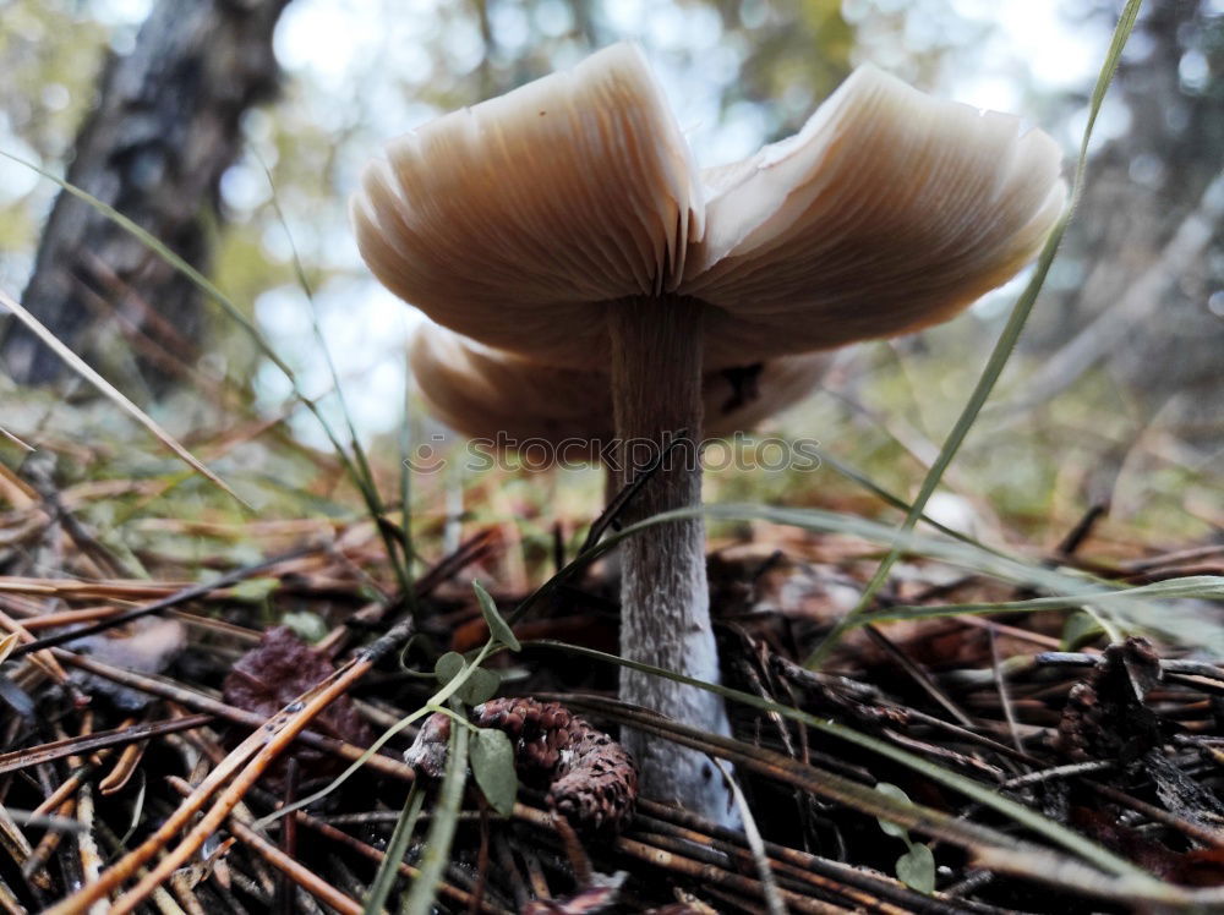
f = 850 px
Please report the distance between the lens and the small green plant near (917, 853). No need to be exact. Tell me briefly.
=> About 86 mm from the camera.
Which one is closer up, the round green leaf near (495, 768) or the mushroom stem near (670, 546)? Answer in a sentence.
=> The round green leaf is closer to the camera.
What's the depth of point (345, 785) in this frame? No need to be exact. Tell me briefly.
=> Roughly 102 mm from the viewpoint.
